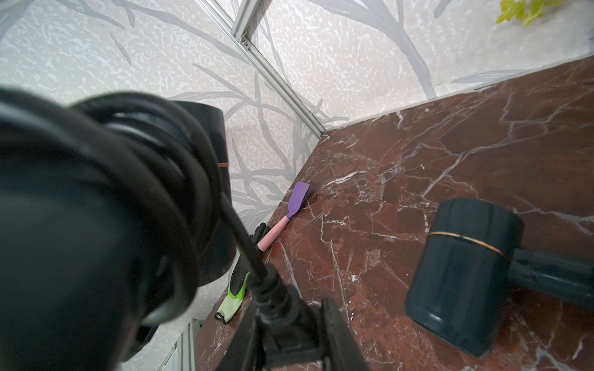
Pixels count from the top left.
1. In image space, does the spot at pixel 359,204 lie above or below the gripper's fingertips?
In the picture, the spot at pixel 359,204 is above the gripper's fingertips.
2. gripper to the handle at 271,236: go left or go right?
Left, no doubt.
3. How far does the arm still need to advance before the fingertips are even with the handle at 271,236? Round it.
36cm.
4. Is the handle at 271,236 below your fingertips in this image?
No.
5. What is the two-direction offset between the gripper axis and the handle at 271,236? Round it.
Move 5cm to the left and 26cm down.
